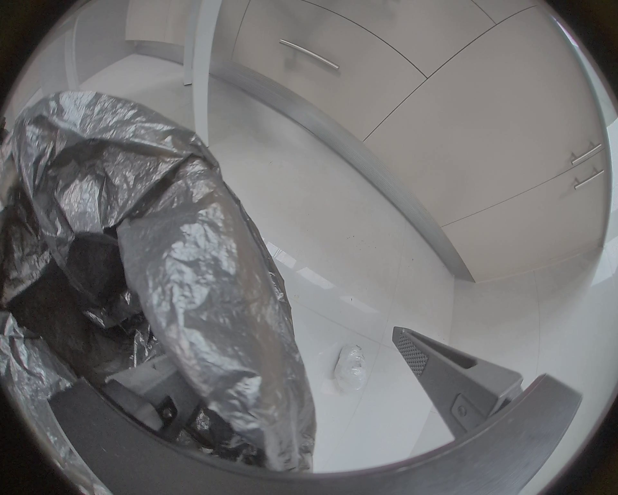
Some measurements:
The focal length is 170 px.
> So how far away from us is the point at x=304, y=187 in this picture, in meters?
I'd estimate 0.396 m.
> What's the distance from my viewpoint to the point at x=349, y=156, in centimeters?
Roughly 48.8 cm from the viewpoint.
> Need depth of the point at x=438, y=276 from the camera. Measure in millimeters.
The depth is 607 mm.
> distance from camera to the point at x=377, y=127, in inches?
Its depth is about 13.1 in.
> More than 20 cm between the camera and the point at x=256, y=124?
Yep
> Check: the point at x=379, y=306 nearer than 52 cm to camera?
Yep
